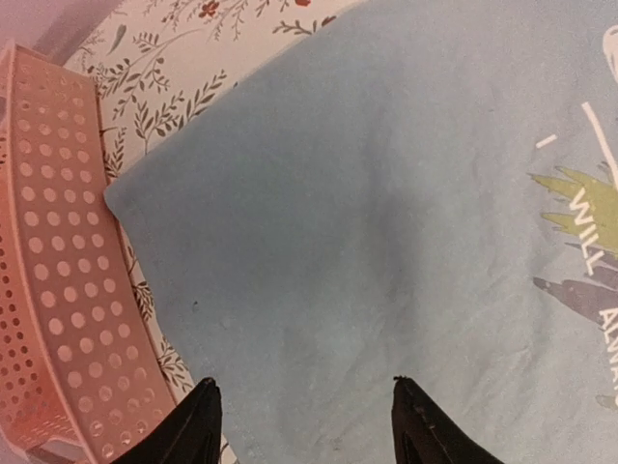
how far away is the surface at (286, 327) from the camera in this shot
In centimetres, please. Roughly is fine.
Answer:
17 centimetres or so.
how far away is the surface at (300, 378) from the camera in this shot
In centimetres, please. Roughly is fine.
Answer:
17 centimetres or so.
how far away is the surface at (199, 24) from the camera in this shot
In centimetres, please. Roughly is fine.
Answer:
18 centimetres or so.
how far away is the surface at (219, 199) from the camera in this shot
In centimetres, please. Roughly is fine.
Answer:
18 centimetres or so.
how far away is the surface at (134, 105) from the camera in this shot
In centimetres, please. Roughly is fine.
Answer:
20 centimetres or so.
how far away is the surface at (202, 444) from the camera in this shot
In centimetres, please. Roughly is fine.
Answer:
7 centimetres or so.
